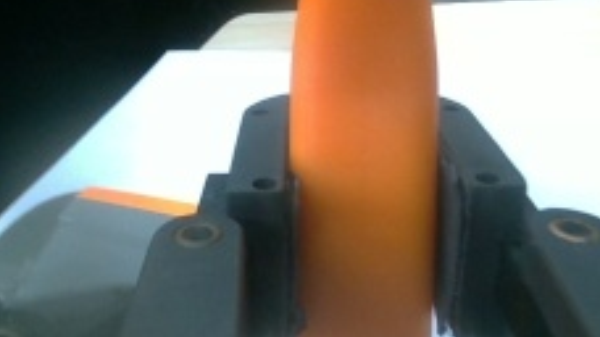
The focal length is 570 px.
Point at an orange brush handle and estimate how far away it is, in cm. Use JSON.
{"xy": [364, 64], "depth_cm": 8.0}
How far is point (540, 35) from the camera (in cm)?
40.9
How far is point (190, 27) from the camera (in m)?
1.610
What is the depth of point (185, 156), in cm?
43.1
